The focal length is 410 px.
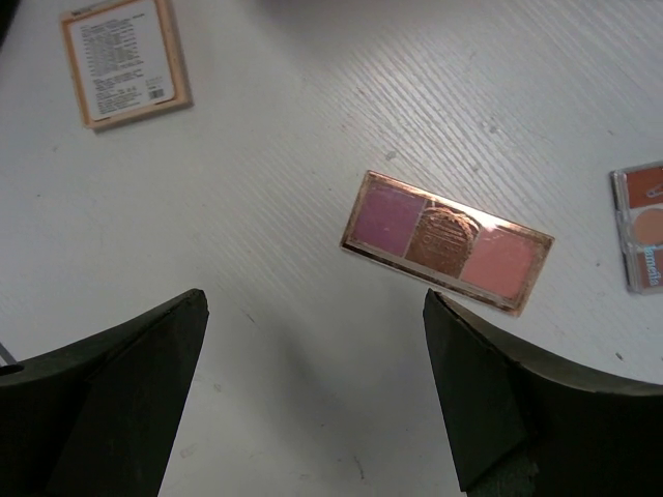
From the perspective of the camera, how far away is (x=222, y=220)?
250 mm

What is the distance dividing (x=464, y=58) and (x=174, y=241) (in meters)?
0.20

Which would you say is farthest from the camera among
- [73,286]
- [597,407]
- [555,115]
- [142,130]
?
[73,286]

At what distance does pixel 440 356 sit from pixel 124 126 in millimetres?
238

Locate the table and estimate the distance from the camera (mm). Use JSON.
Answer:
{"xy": [259, 206], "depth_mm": 245}

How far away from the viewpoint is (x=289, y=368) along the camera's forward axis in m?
0.25

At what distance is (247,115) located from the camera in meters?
0.24

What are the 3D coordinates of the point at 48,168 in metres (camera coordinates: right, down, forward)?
(-0.189, -0.058, 0.268)

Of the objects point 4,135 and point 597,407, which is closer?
point 597,407

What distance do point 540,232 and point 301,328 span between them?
0.478 feet

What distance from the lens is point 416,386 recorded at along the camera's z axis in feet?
0.78

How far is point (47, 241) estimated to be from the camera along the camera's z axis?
0.27m

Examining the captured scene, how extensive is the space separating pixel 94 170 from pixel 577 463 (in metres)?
0.29

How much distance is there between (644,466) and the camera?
1.98 inches

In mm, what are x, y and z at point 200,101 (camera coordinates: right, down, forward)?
(-80, -92, 244)

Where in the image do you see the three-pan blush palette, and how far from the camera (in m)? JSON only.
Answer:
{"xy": [447, 239], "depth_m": 0.224}

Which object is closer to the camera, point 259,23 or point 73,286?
point 259,23

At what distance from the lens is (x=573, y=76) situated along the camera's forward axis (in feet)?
0.68

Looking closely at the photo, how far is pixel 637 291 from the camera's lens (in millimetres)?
212
